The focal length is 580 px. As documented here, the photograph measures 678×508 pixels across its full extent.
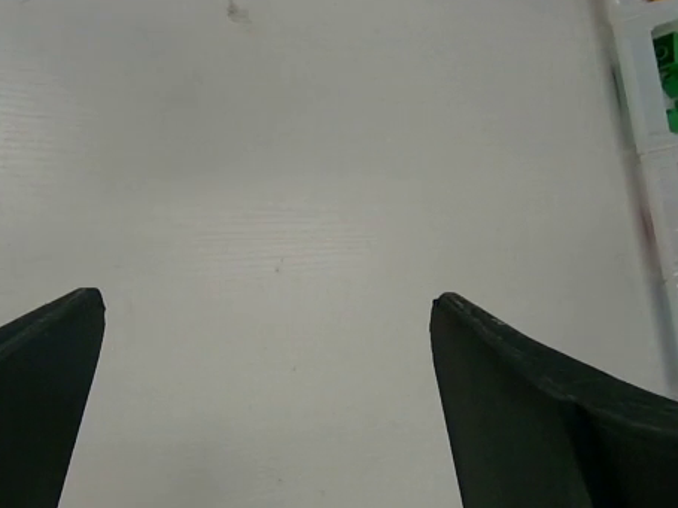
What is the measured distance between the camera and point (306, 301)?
40.2 cm

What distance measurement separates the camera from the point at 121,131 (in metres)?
0.344

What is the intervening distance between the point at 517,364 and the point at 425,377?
360 millimetres

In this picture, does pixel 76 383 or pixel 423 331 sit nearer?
pixel 76 383

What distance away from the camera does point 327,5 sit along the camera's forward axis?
42.3 centimetres

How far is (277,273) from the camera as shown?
15.47 inches

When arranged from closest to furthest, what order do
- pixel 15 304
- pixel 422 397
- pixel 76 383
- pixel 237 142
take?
1. pixel 76 383
2. pixel 15 304
3. pixel 237 142
4. pixel 422 397

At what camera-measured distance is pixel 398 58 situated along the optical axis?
1.486 feet

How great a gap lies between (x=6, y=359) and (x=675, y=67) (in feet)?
2.138

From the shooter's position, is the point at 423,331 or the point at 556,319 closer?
the point at 423,331

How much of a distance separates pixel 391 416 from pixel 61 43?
33.3cm

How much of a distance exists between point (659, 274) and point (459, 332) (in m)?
0.548

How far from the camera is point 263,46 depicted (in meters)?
0.395

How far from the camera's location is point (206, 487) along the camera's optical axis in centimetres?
36.1

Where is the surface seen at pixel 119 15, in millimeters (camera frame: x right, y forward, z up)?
(-137, 347, 149)

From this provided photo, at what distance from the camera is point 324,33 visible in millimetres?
420

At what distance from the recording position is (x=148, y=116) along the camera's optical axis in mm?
353

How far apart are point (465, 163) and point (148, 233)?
262 millimetres

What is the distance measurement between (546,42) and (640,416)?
52.7cm

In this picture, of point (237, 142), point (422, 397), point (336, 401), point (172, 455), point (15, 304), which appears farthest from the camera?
point (422, 397)

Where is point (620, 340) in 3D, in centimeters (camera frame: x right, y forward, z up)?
(25.9, 56.4, -7.9)

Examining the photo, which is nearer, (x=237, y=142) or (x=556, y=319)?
(x=237, y=142)

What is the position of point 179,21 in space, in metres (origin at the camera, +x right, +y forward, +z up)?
(-0.104, 0.366, 0.151)
